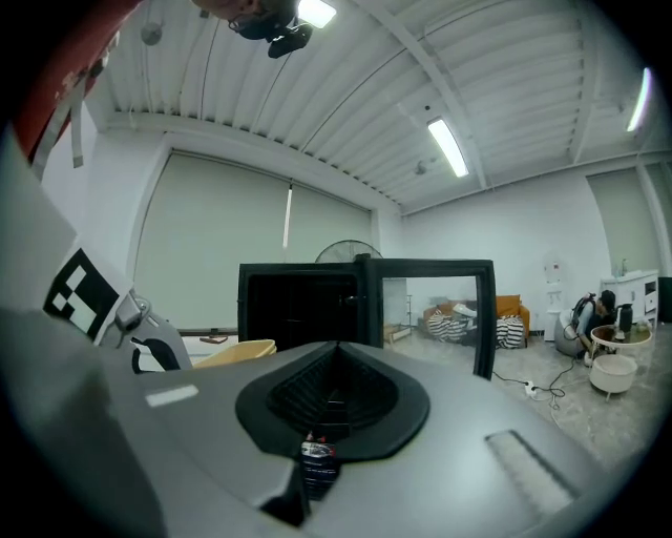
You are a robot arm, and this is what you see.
I'm checking: the spot at pixel column 392, row 254 further than 530 cm from the camera? Answer yes or no.
no
Does the camera see the spot at pixel column 246, row 242 at a greater distance than the spot at pixel column 319, row 248? Answer yes or no.
no
Depth of the spot at pixel column 381, row 179 from the viewer (cm)?
Roughly 261 cm.
How far off is the spot at pixel column 302, row 194 from the spot at pixel column 289, row 124 (cm)?
Just about 101 cm.
Give me the depth of the spot at pixel column 381, row 222. Answer in cm.
305 cm, roughly.
The spot at pixel column 289, row 124: more than 300 cm from the lens or not? Answer yes or no.
no
What's the depth of the spot at pixel column 302, row 194 in this frame (cm)?
Roughly 229 cm from the viewpoint.
